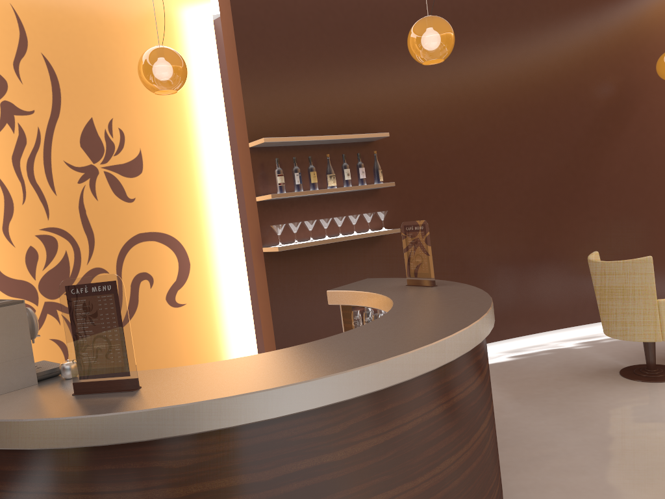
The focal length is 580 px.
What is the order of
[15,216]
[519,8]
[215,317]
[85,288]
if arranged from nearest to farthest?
[85,288], [15,216], [215,317], [519,8]

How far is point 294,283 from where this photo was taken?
495 cm

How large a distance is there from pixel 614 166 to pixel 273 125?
12.3ft

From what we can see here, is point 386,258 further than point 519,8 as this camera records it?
No

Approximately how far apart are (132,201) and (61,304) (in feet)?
9.51

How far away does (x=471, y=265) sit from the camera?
19.1 feet

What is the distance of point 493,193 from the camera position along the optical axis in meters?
5.88

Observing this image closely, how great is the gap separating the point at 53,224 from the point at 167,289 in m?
1.08

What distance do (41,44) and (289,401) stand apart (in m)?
3.83

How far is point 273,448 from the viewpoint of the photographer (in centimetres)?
190

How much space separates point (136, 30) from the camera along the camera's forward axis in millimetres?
4893

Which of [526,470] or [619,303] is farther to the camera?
[619,303]

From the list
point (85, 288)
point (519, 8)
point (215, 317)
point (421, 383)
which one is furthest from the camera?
point (519, 8)

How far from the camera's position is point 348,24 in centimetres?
526

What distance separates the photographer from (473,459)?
2445 mm

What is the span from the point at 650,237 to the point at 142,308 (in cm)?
527

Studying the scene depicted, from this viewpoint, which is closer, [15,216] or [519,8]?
[15,216]

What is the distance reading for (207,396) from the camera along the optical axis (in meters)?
1.84

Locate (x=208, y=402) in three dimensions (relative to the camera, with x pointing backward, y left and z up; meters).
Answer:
(-1.80, 0.39, -0.48)

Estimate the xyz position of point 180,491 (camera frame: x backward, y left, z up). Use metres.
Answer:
(-1.85, 0.49, -0.78)

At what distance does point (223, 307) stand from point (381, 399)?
353cm

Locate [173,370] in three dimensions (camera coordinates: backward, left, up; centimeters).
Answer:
(-225, 62, -47)

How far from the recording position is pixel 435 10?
563 centimetres
